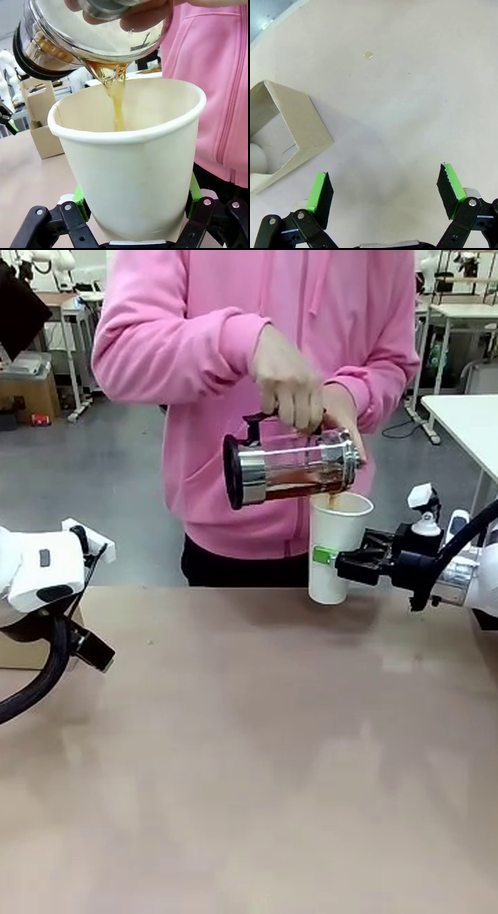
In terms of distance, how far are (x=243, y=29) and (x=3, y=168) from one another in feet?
2.134

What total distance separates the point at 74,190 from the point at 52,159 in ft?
0.564

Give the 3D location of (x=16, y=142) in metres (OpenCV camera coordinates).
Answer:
(-0.424, 0.070, 0.658)

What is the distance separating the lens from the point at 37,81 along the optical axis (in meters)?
0.522

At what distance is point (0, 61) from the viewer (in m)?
1.732

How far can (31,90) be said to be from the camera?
1.797 feet

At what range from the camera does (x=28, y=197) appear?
34.8 centimetres

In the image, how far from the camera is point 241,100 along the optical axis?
0.190 metres

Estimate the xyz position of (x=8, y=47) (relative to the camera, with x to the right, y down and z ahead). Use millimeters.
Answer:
(-3810, -2558, 5049)

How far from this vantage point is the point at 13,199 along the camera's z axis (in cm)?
34.5

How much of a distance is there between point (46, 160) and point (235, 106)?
475 mm

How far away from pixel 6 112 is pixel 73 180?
0.856 ft

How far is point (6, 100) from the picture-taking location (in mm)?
1810

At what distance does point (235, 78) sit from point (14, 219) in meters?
0.428

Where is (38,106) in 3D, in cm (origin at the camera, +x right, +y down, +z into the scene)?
(-25.8, -5.3, 53.0)

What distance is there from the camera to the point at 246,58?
178 mm

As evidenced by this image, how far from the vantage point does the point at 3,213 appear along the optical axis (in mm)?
302
